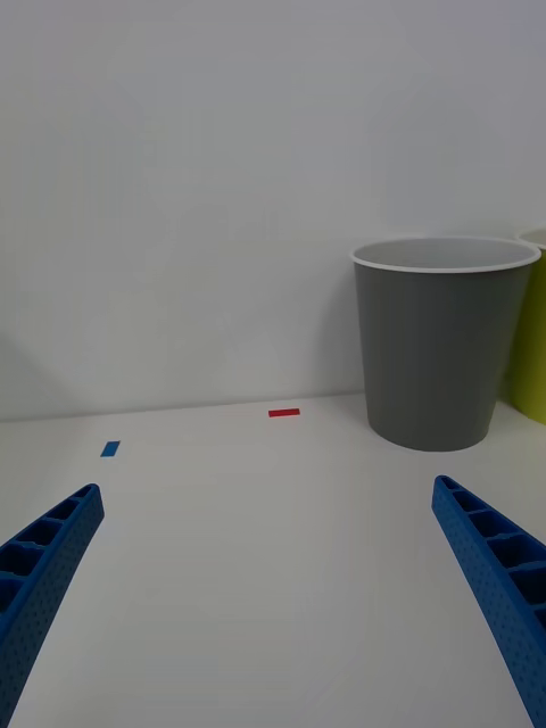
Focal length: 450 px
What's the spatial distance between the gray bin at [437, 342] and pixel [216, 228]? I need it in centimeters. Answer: 31.1
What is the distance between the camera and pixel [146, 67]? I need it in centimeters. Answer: 50.3
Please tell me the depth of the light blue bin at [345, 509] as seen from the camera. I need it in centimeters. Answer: No light blue bin in view.
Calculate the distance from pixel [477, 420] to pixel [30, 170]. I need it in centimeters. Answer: 61.1
